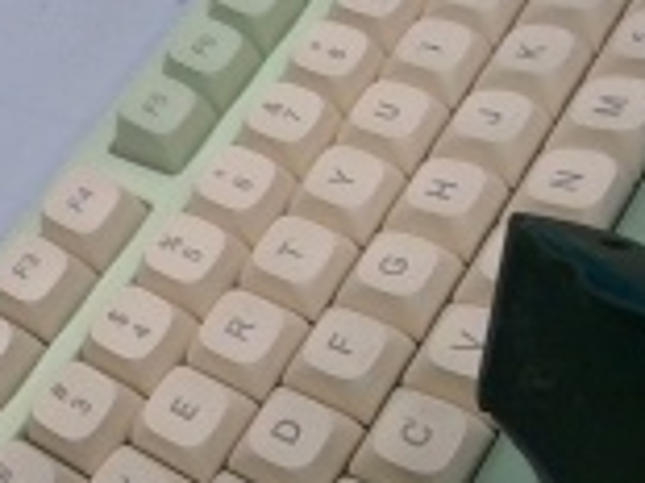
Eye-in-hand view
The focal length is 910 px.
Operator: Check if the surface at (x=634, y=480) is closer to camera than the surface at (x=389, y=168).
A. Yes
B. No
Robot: A
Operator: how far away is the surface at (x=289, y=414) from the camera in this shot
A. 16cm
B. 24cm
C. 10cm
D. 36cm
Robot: A
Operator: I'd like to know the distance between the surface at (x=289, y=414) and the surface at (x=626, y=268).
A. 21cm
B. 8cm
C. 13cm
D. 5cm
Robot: B
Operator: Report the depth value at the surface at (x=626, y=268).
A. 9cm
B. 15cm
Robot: A
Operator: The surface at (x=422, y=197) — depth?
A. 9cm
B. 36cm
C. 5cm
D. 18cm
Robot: D
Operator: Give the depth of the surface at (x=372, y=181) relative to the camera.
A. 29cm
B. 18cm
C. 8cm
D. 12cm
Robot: B
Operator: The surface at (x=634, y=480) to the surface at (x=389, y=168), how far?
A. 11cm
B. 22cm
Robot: A
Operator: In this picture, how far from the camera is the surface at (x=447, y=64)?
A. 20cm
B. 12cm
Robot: A
